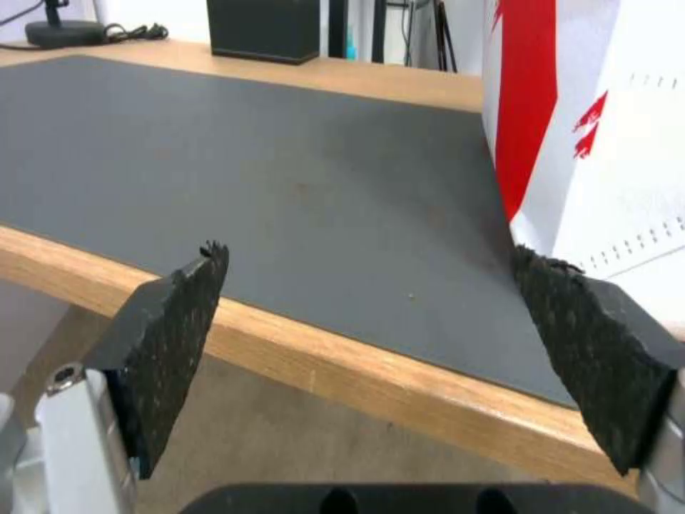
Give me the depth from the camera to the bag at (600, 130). Estimated at 17.6 cm.
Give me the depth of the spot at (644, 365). Estimated at 7.8 cm.
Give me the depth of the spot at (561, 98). Estimated at 18.8 cm.
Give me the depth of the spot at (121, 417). Estimated at 7.6 cm.
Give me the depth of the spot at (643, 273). Estimated at 19.5 cm.
